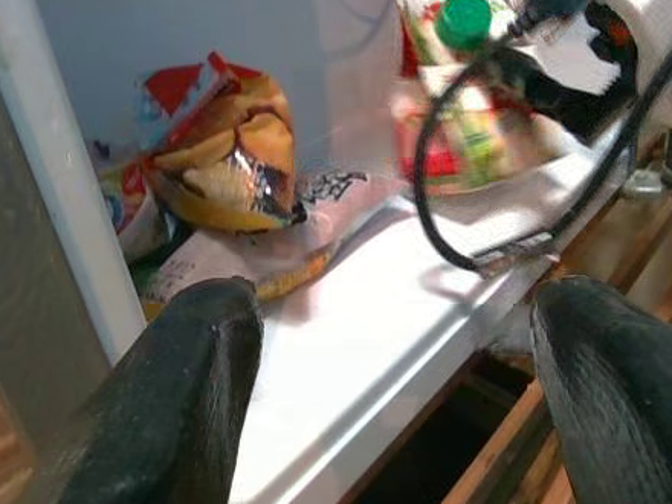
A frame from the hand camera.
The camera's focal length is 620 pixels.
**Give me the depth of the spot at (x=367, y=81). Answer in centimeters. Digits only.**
49.6

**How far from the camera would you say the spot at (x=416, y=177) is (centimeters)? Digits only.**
29.6

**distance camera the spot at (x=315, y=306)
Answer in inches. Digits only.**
11.3

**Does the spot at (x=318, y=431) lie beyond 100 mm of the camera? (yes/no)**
yes

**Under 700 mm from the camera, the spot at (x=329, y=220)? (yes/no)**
yes

